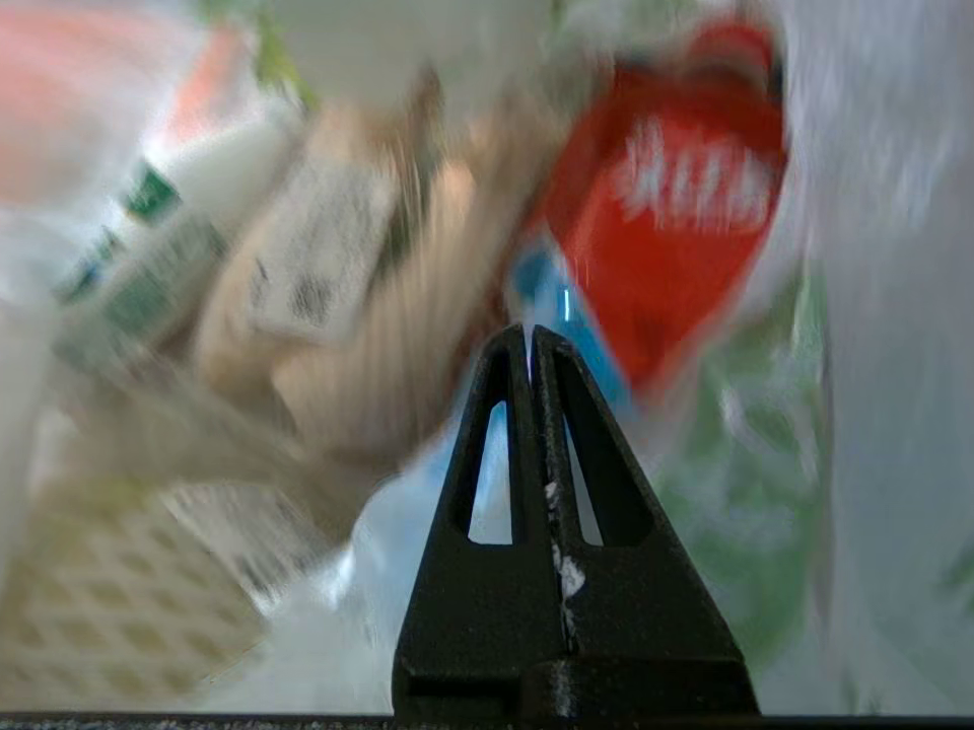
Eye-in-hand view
The label near (332, 214) is roughly 4.0cm across.
The longest side of the label near (332, 214) is approximately 6.3cm.
